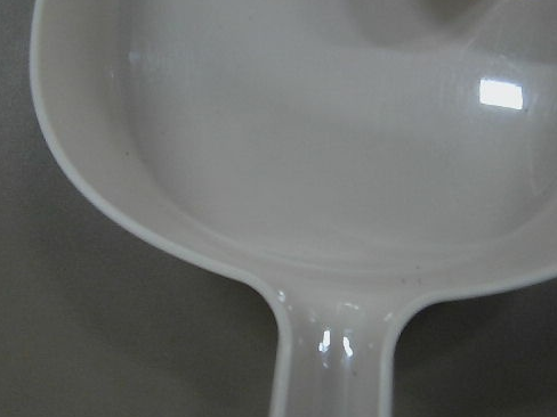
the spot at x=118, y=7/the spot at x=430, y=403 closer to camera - The spot at x=430, y=403
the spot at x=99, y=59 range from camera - 218 mm
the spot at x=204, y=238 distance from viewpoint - 205 mm
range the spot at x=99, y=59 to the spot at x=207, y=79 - 43 mm
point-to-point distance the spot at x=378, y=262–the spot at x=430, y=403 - 56 mm
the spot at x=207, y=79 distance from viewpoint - 222 mm
